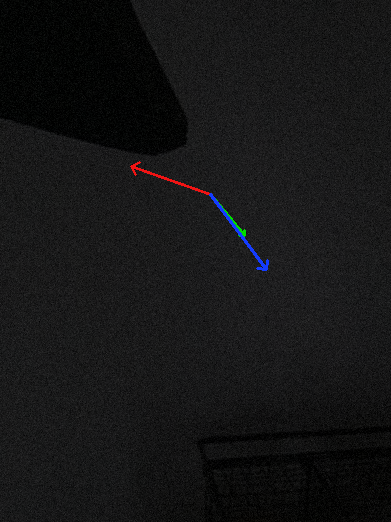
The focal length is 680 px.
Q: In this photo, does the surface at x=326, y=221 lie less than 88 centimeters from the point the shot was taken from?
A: yes
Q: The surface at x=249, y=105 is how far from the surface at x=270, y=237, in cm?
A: 8.3
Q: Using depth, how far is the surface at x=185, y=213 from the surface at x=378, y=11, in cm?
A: 17.1
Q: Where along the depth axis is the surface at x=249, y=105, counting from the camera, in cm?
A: 43.9
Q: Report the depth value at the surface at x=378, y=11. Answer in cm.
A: 44.0
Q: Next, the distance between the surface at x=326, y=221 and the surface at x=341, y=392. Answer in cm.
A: 12.5
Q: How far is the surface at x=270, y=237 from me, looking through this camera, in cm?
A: 45.6
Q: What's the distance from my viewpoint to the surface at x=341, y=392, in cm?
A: 48.5
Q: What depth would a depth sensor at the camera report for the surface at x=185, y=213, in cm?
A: 44.5
